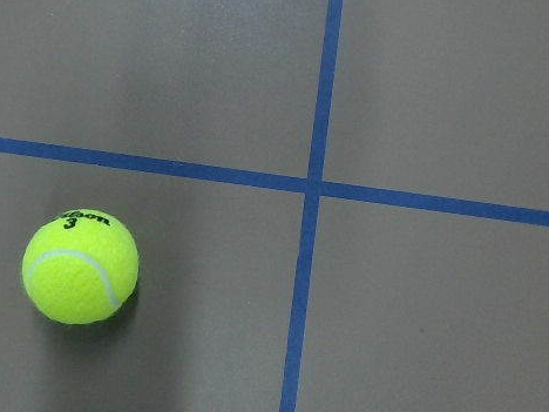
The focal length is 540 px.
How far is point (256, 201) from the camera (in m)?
0.370
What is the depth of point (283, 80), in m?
0.379
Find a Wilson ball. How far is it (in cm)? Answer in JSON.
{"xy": [81, 267], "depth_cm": 30.3}
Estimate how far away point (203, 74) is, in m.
0.380
